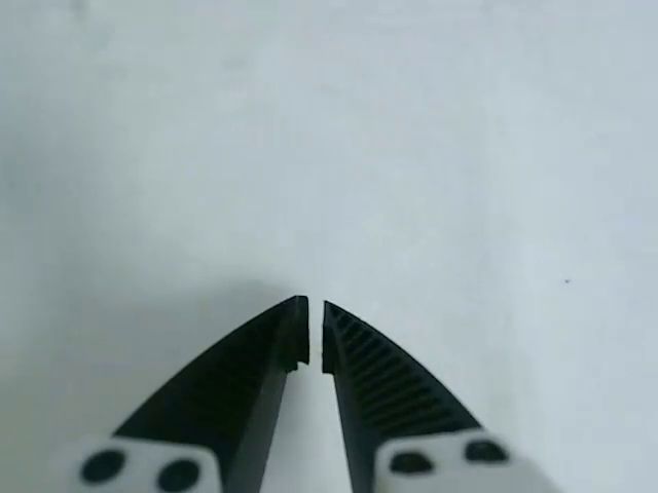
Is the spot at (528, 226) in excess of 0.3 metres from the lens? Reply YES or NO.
NO
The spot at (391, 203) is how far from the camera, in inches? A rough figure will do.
About 6 inches.
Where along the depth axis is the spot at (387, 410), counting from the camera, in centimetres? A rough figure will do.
I'd estimate 9 centimetres.
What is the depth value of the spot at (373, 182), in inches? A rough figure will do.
Depth: 6 inches.
